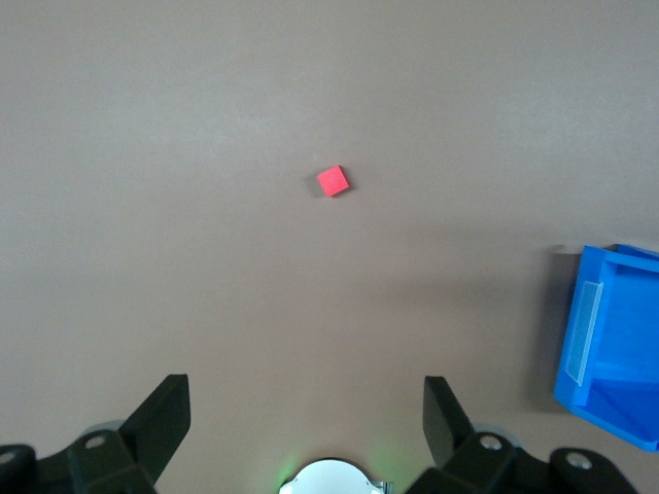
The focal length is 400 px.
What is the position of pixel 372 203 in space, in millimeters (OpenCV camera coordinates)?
(59, -72, 600)

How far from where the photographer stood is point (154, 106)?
0.590 m

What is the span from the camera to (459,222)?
1.955ft

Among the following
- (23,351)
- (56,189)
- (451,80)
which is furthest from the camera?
(23,351)

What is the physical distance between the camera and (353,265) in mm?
622

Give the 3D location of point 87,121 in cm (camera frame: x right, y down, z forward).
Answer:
(-37.2, -19.6, 59.9)

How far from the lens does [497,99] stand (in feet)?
1.840

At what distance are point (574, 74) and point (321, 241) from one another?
1.397ft

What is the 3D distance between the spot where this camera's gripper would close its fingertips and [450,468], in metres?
0.082

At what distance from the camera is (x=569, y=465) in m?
0.095

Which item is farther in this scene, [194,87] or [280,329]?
[280,329]

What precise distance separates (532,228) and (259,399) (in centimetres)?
51.8

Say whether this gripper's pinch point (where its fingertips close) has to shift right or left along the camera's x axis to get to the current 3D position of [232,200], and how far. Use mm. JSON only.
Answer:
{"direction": "left", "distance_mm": 144}

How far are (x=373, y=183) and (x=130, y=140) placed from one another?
37.4 centimetres

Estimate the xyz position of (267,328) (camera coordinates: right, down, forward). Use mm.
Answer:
(-107, 127, 654)

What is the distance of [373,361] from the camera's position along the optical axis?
65.1cm

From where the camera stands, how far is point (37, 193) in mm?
627

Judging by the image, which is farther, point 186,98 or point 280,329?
point 280,329

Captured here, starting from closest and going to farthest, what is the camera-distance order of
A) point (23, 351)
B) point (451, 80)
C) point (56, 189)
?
point (451, 80)
point (56, 189)
point (23, 351)

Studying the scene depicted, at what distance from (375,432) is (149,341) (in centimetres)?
41.3

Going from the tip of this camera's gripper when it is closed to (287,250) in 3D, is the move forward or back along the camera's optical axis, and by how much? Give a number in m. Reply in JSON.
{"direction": "forward", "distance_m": 0.461}

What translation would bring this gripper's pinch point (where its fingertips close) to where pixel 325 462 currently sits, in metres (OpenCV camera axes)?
(-0.001, 0.302, 0.520)

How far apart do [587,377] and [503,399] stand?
5.21 inches

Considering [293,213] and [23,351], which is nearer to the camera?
[293,213]

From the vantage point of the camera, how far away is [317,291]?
63.5 cm

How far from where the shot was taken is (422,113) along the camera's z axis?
573 mm

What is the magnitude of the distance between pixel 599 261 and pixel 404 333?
0.968 ft
